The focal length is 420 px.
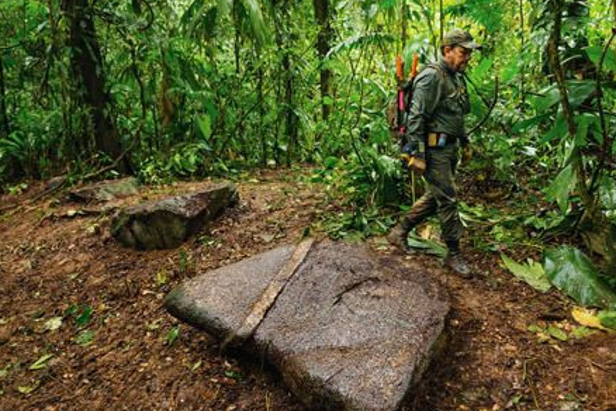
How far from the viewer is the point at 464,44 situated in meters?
3.53

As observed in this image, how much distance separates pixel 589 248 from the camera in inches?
126

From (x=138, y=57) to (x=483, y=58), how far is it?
4.73 meters

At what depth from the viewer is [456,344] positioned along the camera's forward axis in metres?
2.76

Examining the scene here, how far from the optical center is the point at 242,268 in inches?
144

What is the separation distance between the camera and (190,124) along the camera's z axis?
21.8 ft

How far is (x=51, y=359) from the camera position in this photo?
11.5 ft

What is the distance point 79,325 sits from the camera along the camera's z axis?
3.81 metres

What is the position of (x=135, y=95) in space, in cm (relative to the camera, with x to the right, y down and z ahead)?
(-261, -171, 679)

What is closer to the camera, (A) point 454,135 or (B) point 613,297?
(B) point 613,297

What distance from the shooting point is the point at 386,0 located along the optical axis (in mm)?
4559

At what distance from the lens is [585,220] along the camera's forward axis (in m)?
3.11

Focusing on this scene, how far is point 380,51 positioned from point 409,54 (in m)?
1.96

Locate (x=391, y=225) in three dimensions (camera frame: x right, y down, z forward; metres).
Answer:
(0.92, 0.22, 4.46)

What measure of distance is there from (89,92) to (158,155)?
118 centimetres

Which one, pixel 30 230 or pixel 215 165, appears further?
pixel 215 165

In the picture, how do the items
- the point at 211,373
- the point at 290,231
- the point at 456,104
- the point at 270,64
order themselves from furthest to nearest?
the point at 270,64 > the point at 290,231 > the point at 456,104 > the point at 211,373

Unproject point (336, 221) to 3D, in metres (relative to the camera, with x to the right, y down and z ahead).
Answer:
(0.33, 0.17, 4.55)

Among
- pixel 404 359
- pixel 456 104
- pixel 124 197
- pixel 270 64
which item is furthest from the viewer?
pixel 270 64

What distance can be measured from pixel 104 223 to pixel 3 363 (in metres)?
1.77

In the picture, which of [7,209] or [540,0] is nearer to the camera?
[540,0]

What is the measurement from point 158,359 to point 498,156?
14.0 ft

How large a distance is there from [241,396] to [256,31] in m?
4.42
